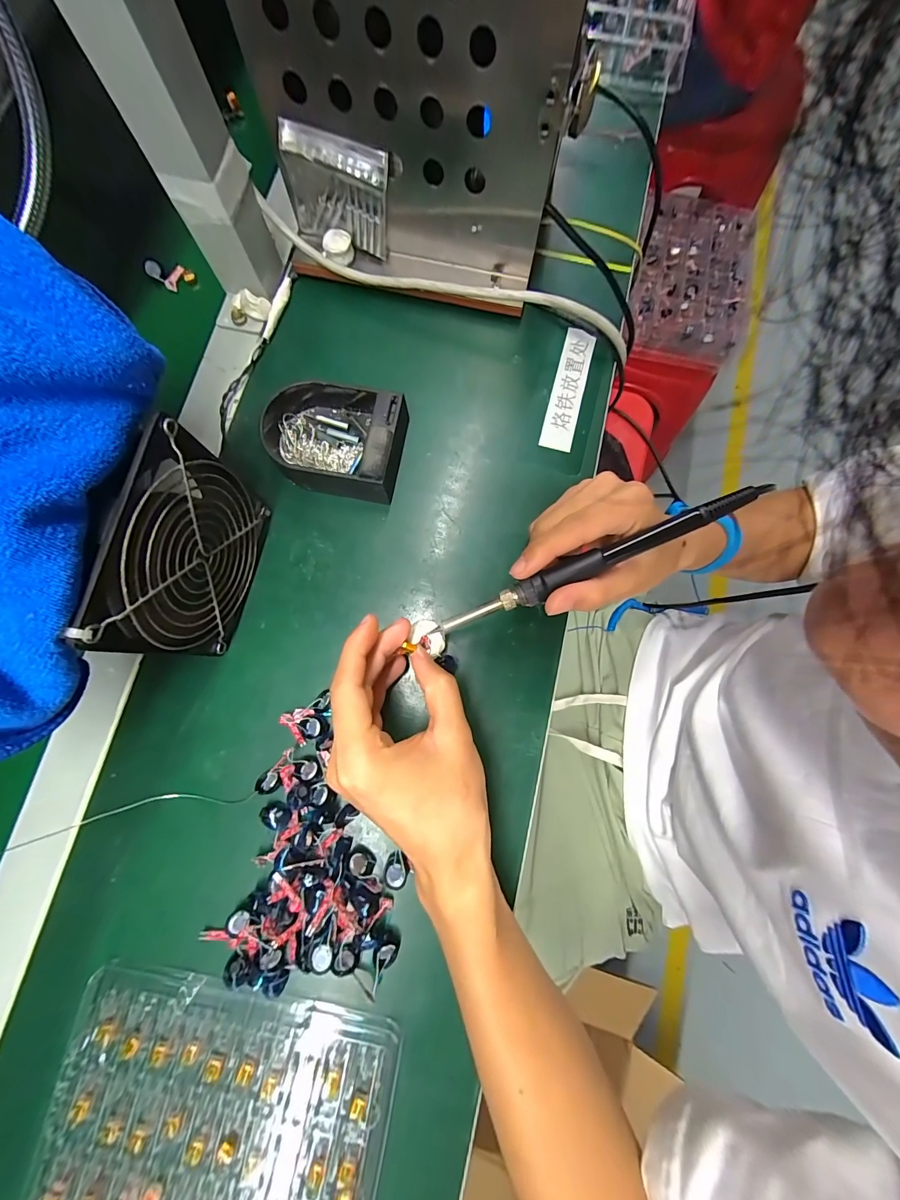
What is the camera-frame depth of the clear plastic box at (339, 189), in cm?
30.4
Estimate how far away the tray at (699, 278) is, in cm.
70.7
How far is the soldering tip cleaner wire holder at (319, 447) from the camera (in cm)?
30.4
